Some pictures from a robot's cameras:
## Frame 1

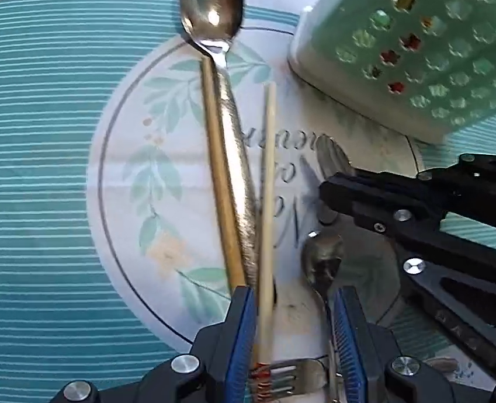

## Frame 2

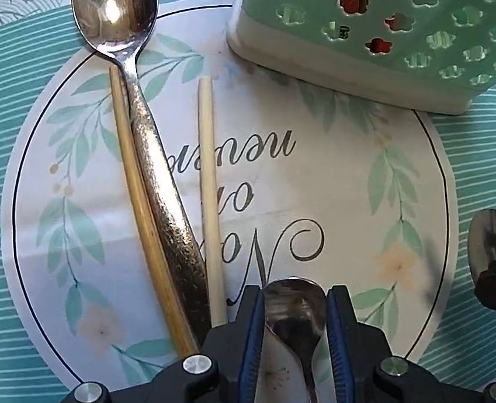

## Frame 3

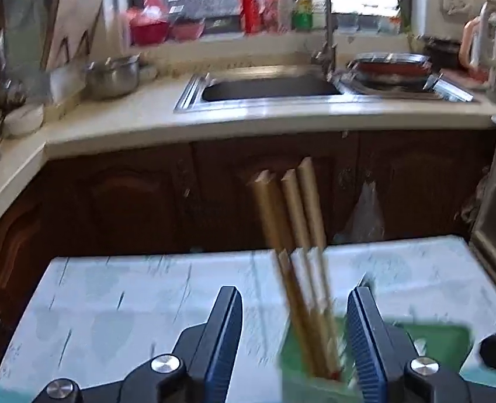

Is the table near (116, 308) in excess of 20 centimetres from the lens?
yes

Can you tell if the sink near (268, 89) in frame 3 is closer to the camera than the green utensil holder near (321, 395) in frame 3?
no

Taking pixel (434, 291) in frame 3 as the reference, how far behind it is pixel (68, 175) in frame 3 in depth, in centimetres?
36.9 centimetres

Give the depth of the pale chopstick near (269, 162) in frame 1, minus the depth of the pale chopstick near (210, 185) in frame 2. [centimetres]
6.1 centimetres

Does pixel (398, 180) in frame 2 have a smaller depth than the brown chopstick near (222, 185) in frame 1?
yes

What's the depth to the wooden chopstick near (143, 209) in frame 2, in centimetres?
13.2 centimetres

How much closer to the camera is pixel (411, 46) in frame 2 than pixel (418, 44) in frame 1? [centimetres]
4.1 centimetres

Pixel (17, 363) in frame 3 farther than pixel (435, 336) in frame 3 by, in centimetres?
13.3 centimetres

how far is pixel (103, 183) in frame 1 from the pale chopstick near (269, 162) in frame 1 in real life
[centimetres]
9.2 centimetres

